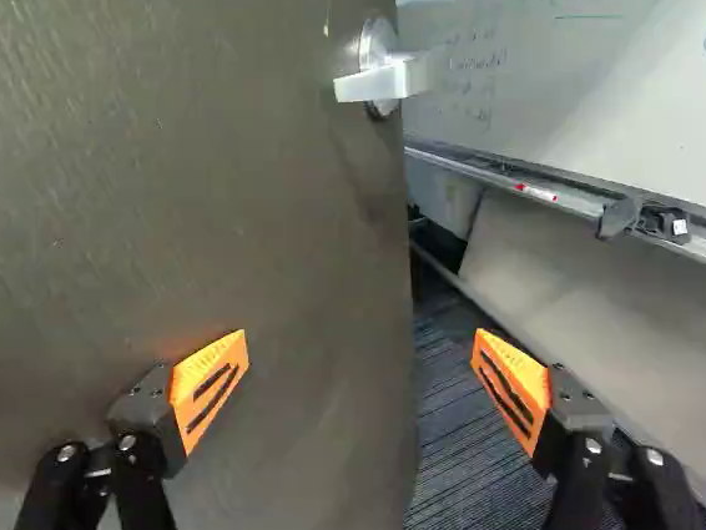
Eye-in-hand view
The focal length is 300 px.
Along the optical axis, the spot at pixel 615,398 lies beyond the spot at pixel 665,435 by eleven centimetres.
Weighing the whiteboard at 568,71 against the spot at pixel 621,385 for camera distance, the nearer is the whiteboard at 568,71.
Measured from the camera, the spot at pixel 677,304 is sixty-eight centimetres away.
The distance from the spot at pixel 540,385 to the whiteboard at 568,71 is eighty-two centimetres.
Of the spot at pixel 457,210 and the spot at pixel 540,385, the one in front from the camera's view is the spot at pixel 540,385.
